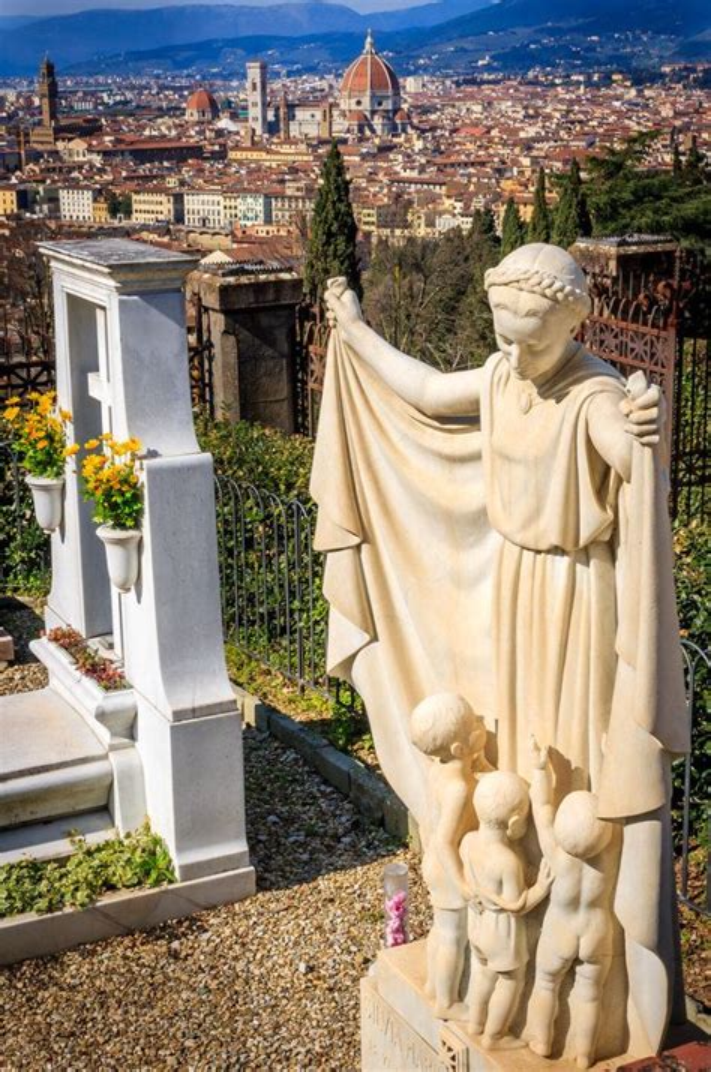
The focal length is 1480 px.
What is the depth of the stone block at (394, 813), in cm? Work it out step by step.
Edges: (394, 792), (395, 838)
Real size ≈ 17.6 cm
Apparent size = √((395 - 394)² + (838 - 792)²) = 46 px
Depth = focal length · real size / apparent size = 1480 · 17.6 / 46 = 566.3 cm
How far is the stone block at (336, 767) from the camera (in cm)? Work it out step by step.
Edges: (323, 743), (349, 796)
Real size ≈ 25.1 cm
Apparent size = √((349 - 323)² + (796 - 743)²) = 59 px
Depth = focal length · real size / apparent size = 1480 · 25.1 / 59 = 629.6 cm
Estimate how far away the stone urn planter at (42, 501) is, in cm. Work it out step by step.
Edges: (46, 478), (46, 533)
Real size ≈ 22.5 cm
Apparent size = 533 - 478 = 55 px
Depth = focal length · real size / apparent size = 1480 · 22.5 / 55 = 605.5 cm
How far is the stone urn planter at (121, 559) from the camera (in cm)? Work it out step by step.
Edges: (118, 528), (118, 592)
Real size ≈ 22.0 cm
Apparent size = 592 - 528 = 64 px
Depth = focal length · real size / apparent size = 1480 · 22.0 / 64 = 508.8 cm
